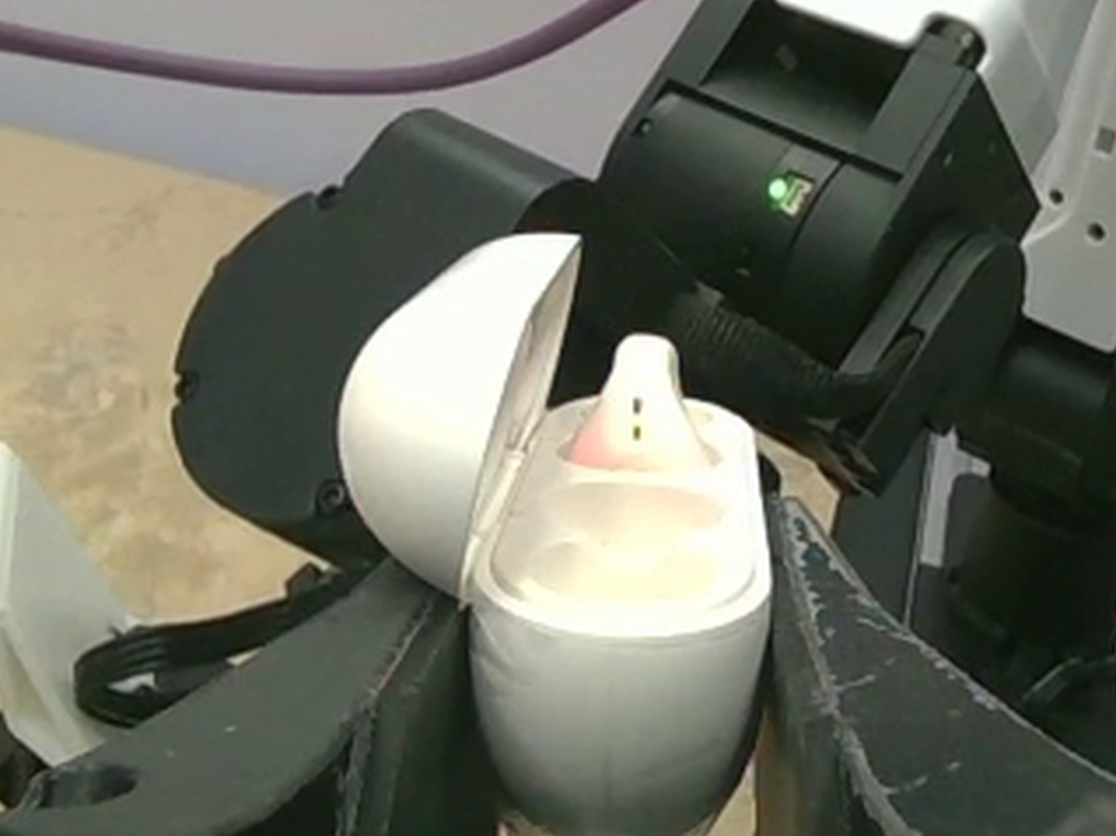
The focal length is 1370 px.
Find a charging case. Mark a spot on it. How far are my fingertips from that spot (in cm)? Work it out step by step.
Where the fingertips would meet: pixel (632, 527), depth ~ 14.8 cm
Charging case: pixel (610, 585), depth ~ 10.5 cm
Ahead = object depth - fingertip depth = 10.5 - 14.8 = -4.3 cm
Right of the fingertips ~ 0.1 cm
Down from the fingertips ~ -0.3 cm
Total distance = sqrt(ahead**2 + right**2 + down**2) = sqrt((-4.3)**2 + 0.1**2 + (-0.3)**2) = 4.3 cm
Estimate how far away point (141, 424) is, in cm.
57.4
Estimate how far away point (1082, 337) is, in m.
0.453
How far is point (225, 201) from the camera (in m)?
0.795
